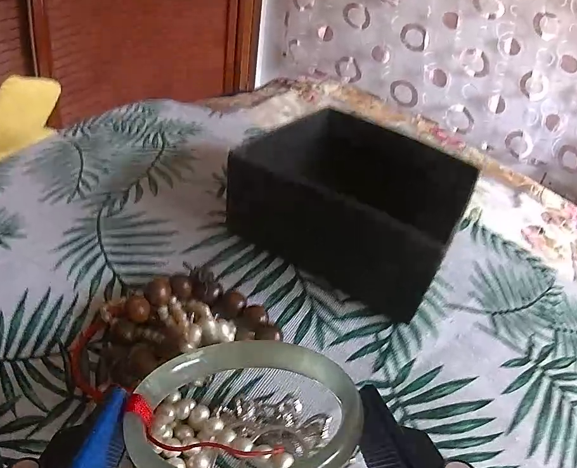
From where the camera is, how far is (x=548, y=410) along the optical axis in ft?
0.556

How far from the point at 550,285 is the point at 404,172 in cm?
14.8

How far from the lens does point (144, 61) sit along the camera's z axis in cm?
98.0

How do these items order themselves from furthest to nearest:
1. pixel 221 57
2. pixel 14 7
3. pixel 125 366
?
1. pixel 221 57
2. pixel 14 7
3. pixel 125 366

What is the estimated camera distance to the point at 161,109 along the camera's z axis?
1.365 ft

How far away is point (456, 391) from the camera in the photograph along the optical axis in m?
0.175

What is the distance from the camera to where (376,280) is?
201 millimetres

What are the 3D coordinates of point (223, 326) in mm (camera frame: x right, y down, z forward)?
(-30, 42, 175)

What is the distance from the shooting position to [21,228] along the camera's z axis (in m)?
0.230

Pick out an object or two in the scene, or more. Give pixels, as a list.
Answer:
- jade bangle (244,424)

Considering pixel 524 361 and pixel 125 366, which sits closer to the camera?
pixel 125 366

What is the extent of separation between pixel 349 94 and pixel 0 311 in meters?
1.383

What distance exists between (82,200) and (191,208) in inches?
3.38

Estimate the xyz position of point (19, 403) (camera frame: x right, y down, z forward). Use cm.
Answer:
(-12.2, 7.4, 13.5)

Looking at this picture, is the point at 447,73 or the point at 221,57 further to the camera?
the point at 447,73

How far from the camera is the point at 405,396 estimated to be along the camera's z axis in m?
0.170

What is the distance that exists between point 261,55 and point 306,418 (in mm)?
2409

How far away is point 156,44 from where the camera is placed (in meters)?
0.989
